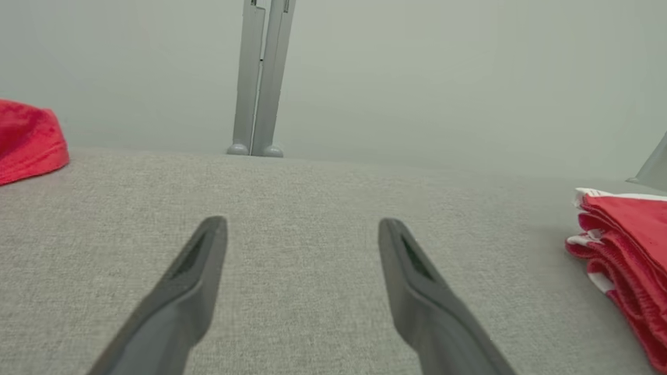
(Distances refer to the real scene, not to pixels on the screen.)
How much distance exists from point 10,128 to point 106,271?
0.526ft

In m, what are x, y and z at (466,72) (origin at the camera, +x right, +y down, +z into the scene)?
(0.244, -0.212, 0.743)

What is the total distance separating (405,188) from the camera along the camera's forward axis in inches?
15.01

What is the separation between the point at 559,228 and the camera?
373 millimetres

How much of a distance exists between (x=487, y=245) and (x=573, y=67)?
2.190ft

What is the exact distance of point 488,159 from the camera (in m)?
0.87

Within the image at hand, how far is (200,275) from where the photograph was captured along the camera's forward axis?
0.08 m

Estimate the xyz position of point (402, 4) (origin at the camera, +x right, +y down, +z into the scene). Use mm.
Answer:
(110, -297, 644)

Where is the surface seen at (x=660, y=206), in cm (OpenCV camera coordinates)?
(25.7, 1.5, 31.9)

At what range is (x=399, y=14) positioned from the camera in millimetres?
652

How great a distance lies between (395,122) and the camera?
2.483 feet

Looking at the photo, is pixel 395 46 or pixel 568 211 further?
pixel 395 46

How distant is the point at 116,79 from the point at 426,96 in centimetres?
54.4

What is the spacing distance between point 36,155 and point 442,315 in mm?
327

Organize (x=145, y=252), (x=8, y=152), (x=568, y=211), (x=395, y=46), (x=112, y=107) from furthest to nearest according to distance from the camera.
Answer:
(x=395, y=46), (x=112, y=107), (x=568, y=211), (x=8, y=152), (x=145, y=252)

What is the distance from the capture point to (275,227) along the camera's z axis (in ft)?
0.89

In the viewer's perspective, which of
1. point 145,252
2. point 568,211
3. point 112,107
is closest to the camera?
point 145,252

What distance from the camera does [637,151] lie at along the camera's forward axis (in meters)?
0.99

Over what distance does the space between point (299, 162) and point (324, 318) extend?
8.37 inches

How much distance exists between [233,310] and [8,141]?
0.23m

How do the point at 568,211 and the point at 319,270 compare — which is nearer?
the point at 319,270

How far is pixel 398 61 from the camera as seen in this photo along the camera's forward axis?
69.4cm

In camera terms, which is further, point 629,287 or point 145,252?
point 629,287
